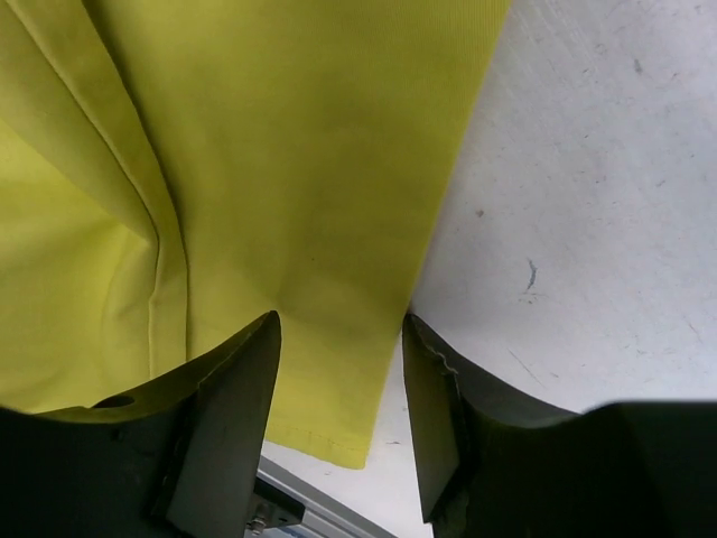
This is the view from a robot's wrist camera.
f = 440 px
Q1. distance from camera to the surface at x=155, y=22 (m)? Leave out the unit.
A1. 0.096

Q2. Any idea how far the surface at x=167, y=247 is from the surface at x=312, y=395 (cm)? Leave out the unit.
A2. 9.3

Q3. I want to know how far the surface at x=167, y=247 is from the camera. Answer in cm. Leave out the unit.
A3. 13.1

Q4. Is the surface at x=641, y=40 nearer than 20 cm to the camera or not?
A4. Yes

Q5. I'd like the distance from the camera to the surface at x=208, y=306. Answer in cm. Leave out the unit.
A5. 16.3

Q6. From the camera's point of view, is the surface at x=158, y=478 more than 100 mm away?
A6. No

